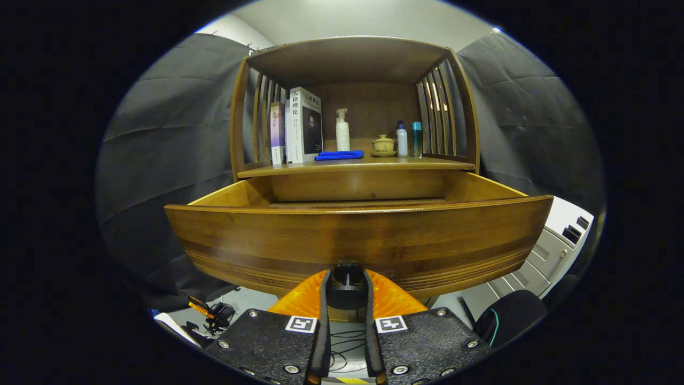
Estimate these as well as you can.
[request] Is the drawer at pixel <358, 236> at less than 8 cm from the camera?
[reply] No.
[request] Determine the distance from the spot at <274, 110> to the spot at <262, 290>.
[reply] About 54.3 cm.
[request] Which is nearer to the camera, would you say: the cabinet at pixel <352, 107> or the spot at <225, 248>?
[reply] The spot at <225, 248>.
